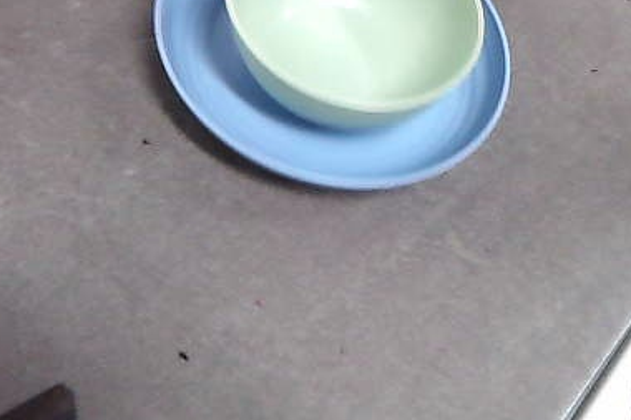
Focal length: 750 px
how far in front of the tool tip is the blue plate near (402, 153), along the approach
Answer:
Around 301 millimetres to go.
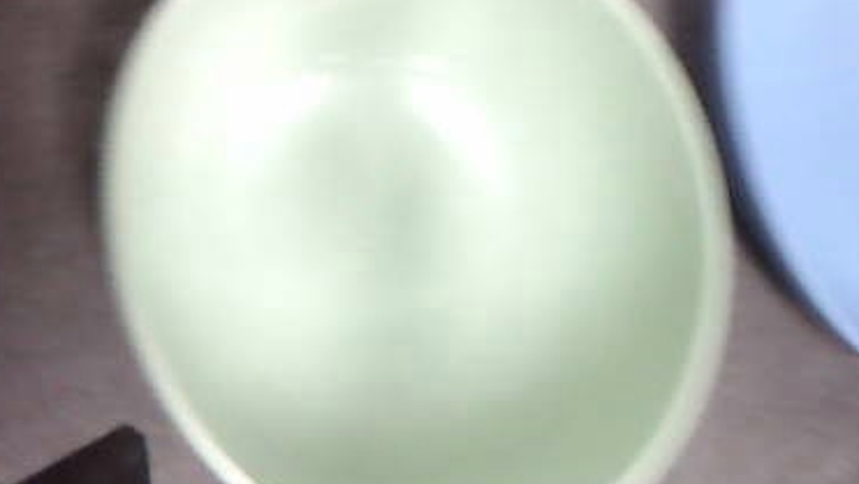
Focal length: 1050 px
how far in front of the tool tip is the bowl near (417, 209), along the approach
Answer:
Around 140 millimetres to go.
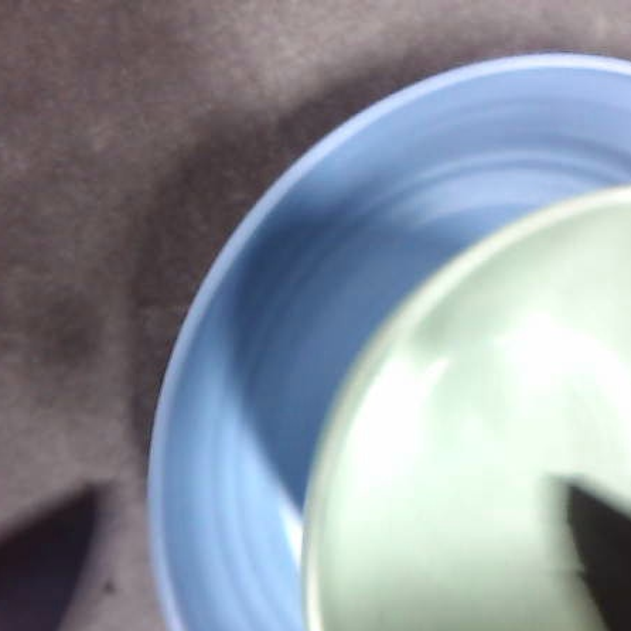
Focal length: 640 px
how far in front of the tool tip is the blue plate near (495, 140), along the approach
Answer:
Around 63 millimetres to go.
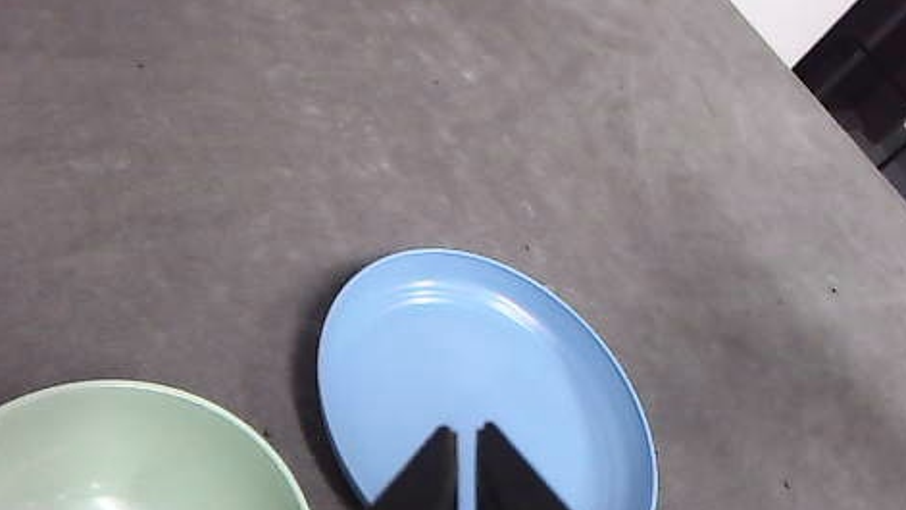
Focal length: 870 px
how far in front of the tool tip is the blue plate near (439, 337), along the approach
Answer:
Around 331 millimetres to go.
